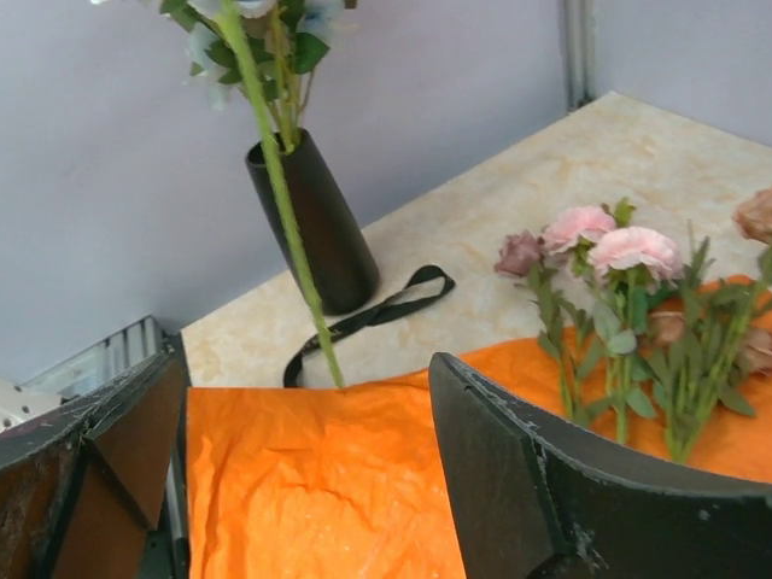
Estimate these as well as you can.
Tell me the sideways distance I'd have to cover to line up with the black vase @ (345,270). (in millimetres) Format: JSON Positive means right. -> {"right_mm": 39}
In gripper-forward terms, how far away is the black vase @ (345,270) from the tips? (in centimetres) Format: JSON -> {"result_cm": 32.1}
